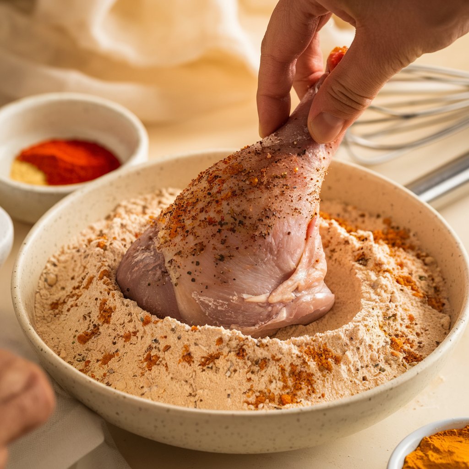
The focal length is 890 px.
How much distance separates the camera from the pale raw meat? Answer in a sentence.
The depth is 0.394 m.
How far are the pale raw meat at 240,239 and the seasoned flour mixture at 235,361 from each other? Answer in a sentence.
The distance is about 0.055 m.
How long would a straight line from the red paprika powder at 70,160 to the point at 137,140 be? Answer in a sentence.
It's about 0.046 m.
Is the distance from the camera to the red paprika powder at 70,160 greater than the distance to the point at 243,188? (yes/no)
yes
